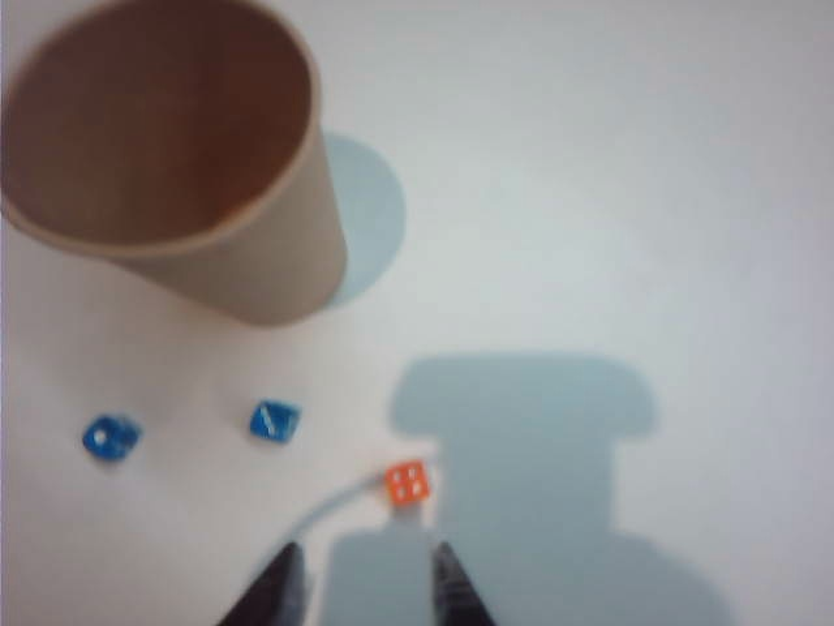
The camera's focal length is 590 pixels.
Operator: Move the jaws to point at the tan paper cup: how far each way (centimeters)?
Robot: 7.3 centimetres left, 1.9 centimetres up
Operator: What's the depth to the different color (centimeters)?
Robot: 18.7 centimetres
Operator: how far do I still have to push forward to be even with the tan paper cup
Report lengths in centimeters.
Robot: 12.7 centimetres
